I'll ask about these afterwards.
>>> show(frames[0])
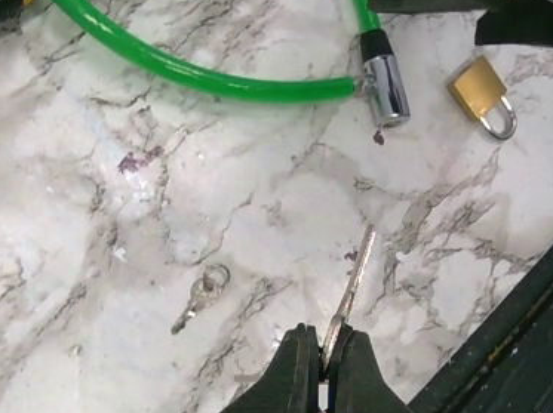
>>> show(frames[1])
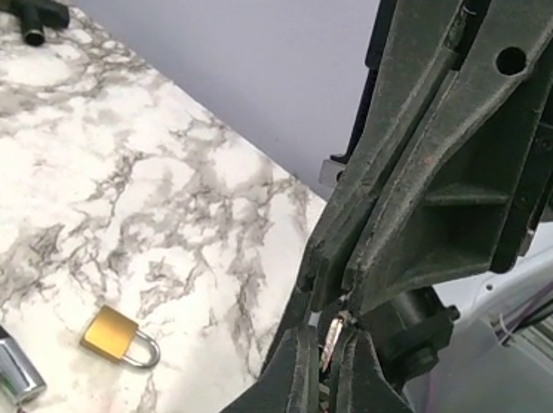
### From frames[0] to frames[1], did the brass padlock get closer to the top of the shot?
no

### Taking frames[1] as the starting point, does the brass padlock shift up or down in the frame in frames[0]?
up

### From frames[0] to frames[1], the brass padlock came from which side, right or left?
right

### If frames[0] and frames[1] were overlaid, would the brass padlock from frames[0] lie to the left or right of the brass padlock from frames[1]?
right

